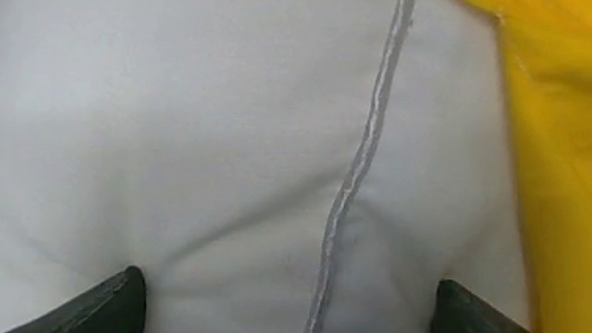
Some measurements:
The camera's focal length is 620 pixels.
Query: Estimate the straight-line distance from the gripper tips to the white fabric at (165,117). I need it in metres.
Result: About 0.050 metres.
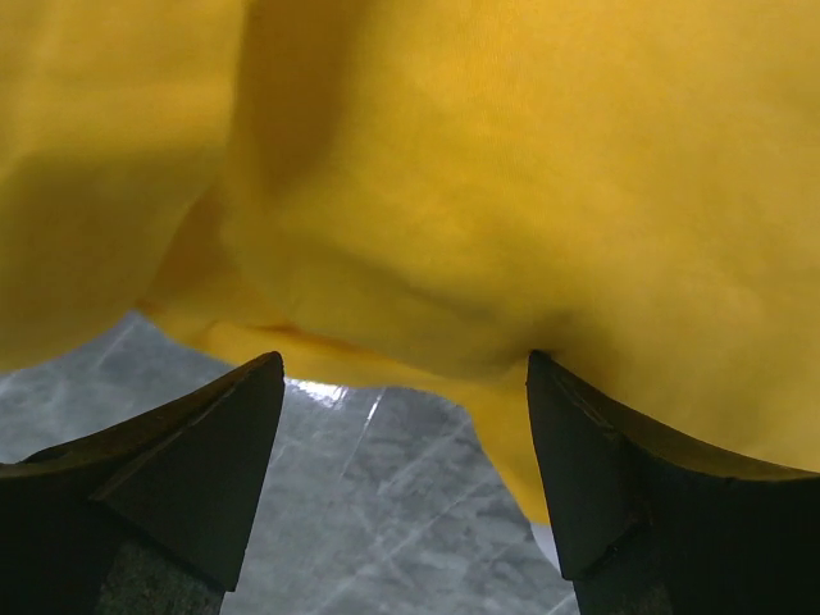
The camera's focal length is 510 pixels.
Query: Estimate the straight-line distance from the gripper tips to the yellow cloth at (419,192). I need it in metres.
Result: About 0.051 metres.
